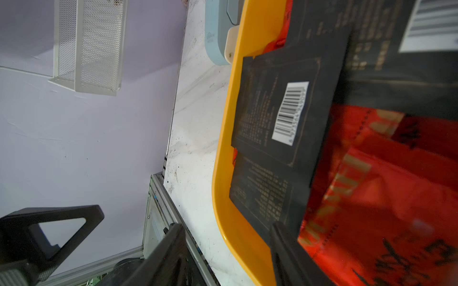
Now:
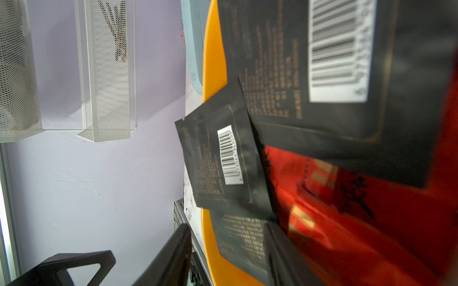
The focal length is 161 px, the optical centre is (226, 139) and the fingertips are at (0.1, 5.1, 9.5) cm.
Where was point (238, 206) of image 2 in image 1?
[274, 163]
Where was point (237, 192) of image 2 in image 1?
[280, 151]
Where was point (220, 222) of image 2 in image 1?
[244, 171]
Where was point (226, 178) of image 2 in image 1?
[275, 133]
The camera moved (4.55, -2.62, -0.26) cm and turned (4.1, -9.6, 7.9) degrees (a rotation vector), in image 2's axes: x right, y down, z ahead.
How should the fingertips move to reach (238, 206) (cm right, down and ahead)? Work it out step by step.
In image 1: (274, 163)
Lens distortion: small
Corrected for the turn = (274, 163) rotated by (-4.1, 9.6, -7.9) degrees = (310, 168)
Parallax in x = 310 - 238 = 72 px
Pixels from centre = 310 - 226 = 84 px
Depth = (focal length * move right - pixels from centre * move ahead) / parallax = (161 * 4.55 - 84 * (-0.26)) / 72 = (732.55 - (-21.84)) / 72 = 754.39 / 72 = 10.5 cm
Right of the camera ~ 0.8 cm
Down from the camera ~ 4.1 cm
From the fingertips = (right, down, depth) - fingertips = (0.8, 4.1, 10.5) - (0.1, 5.1, 9.5) = (0.7, -1.0, 1.0) cm
If I closed now, would that point be between the fingertips? maybe
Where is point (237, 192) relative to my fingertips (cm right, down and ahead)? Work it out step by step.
In image 1: (280, 151)
Lens distortion: small
Corrected for the turn = (280, 151) rotated by (-4.1, 9.6, -7.9) degrees = (315, 154)
Parallax in x = 315 - 237 = 78 px
Pixels from centre = 315 - 226 = 89 px
Depth = (focal length * move right - pixels from centre * move ahead) / parallax = (161 * 4.55 - 89 * (-0.26)) / 78 = (732.55 - (-23.14)) / 78 = 755.69 / 78 = 9.7 cm
Right of the camera ~ 0.7 cm
Down from the camera ~ 3.0 cm
From the fingertips = (right, down, depth) - fingertips = (0.7, 3.0, 9.7) - (0.1, 5.1, 9.5) = (0.6, -2.1, 0.2) cm
If I closed now, would that point be between the fingertips? maybe
